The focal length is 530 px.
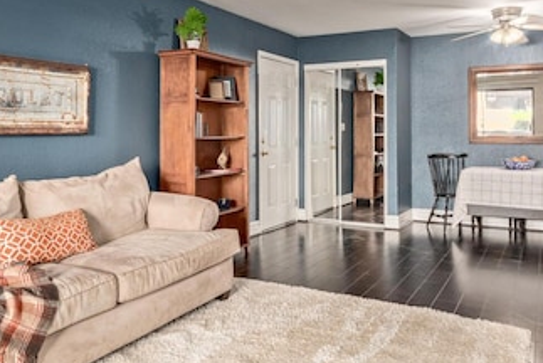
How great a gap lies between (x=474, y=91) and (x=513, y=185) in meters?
1.39

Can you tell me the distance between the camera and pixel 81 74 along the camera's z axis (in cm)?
374

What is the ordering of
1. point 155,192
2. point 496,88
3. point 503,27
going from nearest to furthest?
point 155,192, point 503,27, point 496,88

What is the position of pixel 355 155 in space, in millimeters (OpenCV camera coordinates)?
(1276, -418, 7982)

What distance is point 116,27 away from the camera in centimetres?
406

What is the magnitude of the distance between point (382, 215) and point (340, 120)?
1390 millimetres

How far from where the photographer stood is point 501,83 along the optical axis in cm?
620

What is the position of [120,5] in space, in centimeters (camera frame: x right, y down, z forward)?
(-121, -141, 408)

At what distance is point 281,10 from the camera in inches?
209

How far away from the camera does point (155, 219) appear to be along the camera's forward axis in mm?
3838

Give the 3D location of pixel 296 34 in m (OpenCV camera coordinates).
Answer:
(0.32, -1.89, 6.57)

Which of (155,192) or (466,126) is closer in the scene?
(155,192)

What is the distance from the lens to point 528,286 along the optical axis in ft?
13.1

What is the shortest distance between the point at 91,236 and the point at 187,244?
60cm

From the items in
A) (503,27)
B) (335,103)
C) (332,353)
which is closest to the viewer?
(332,353)

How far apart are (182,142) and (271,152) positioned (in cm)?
201

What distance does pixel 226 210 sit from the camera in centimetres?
479

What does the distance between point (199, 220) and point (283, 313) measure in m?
0.86

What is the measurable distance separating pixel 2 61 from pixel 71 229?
1143 millimetres

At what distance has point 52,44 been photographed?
11.7ft

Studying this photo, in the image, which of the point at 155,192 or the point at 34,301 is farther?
the point at 155,192

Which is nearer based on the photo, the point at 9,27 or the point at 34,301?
the point at 34,301

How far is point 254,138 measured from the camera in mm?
5921
